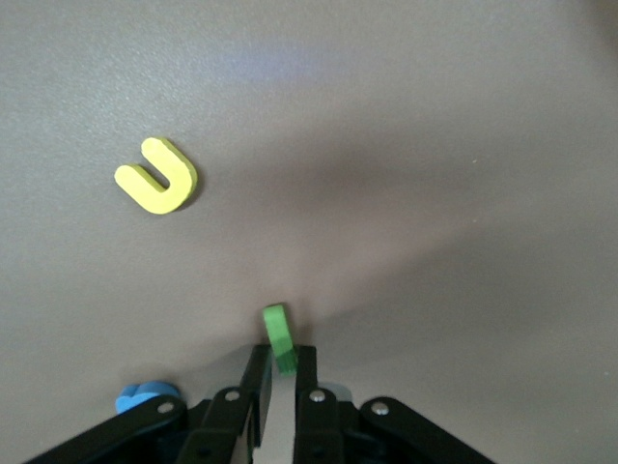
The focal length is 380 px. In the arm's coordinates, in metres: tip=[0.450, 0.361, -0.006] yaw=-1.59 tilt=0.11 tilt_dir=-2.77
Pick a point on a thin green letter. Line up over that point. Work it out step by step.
Thin green letter: at (281, 338)
Where the gripper would land: (286, 369)
Offset right in the image: about -0.001 m
Offset up in the image: about 0.018 m
Image right, in the arm's axes = (cos(yaw), sin(yaw)) = (cos(-1.59), sin(-1.59)) = (-0.019, -1.000)
Image up, in the arm's axes = (-sin(yaw), cos(yaw)) = (1.000, -0.019)
Move = offset right * image right + offset up * image up = -0.001 * (-0.019, -1.000) + 0.018 * (1.000, -0.019) = (0.018, 0.001) m
Goal = tip + move = (0.450, 0.361) + (0.018, 0.001) = (0.468, 0.362) m
Distance to move = sqrt(0.018^2 + 0.001^2) = 0.018 m
Lined up before moving (within 0.02 m)? 0.018 < 0.02, so yes
